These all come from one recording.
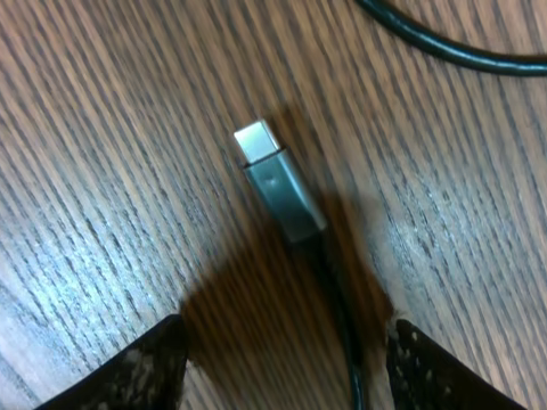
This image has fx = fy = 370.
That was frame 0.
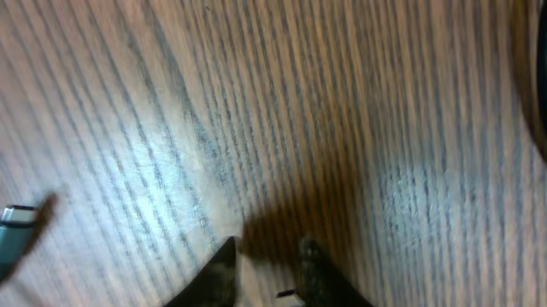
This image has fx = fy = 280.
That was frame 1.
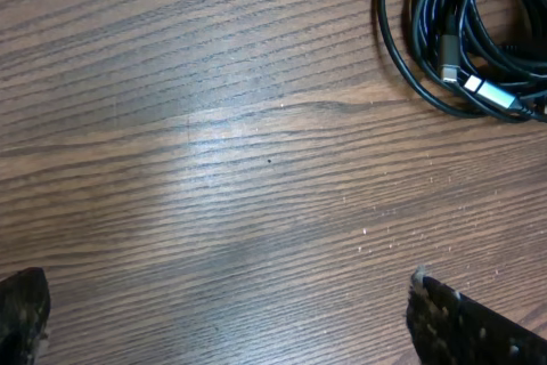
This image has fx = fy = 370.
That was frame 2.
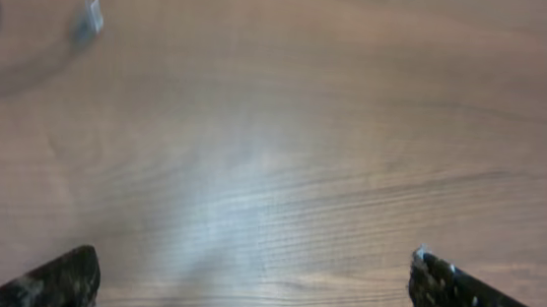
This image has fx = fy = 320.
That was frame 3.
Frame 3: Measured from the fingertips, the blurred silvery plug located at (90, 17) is thirty-seven centimetres away.
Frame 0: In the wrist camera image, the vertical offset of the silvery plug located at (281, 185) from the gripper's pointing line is four centimetres up.
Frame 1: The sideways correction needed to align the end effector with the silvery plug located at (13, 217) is ten centimetres left.
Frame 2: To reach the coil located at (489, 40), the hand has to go right.
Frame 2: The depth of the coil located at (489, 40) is twenty centimetres.
